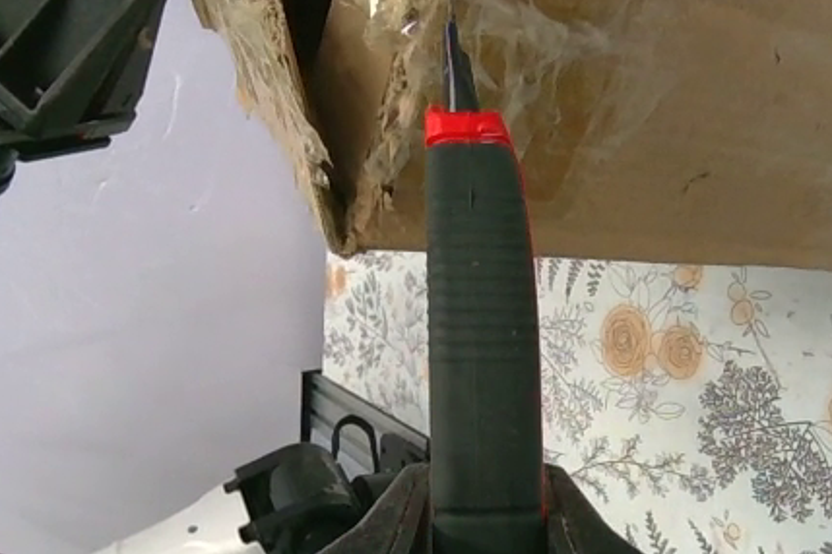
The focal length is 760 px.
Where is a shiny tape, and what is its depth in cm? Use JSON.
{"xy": [514, 28], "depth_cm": 15.2}
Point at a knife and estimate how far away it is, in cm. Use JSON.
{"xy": [480, 279], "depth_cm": 11.4}
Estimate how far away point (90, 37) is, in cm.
25.9
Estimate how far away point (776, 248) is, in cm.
24.6
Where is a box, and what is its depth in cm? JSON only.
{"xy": [747, 86], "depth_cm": 18.9}
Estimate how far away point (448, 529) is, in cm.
10.6
